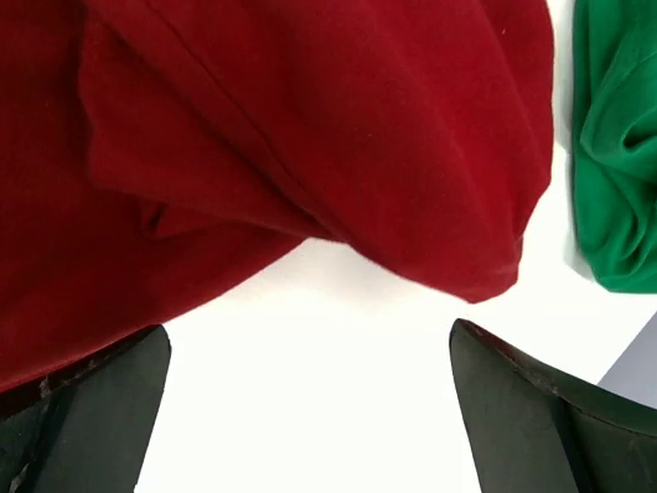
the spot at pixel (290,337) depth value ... 9.0 inches
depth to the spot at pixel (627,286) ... 11.2 inches
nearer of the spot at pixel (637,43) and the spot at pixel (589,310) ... the spot at pixel (637,43)
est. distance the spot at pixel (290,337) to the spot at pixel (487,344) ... 4.9 inches
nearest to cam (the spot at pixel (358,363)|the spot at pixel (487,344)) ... the spot at pixel (487,344)
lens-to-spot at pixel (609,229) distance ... 10.5 inches
